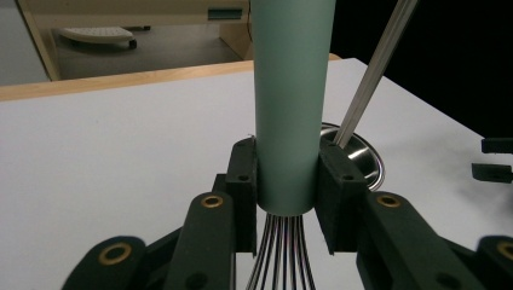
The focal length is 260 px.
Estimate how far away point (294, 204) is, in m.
0.09
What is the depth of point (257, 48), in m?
0.08
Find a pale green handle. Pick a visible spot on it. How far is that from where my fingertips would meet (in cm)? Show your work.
Where the fingertips would meet: at (279, 162), depth ≈ 11.4 cm
Pale green handle: at (293, 22), depth ≈ 7.1 cm
Forward = object depth − fingertip depth = 7.1 − 11.4 = -4.3 cm
Right of the fingertips ≈ 0.0 cm
Down from the fingertips ≈ -4.1 cm
Total distance = √(forward² + right² + down²) = √((-4.3)² + 0.0² + (-4.1)²) = 5.9 cm
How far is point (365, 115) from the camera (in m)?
0.47
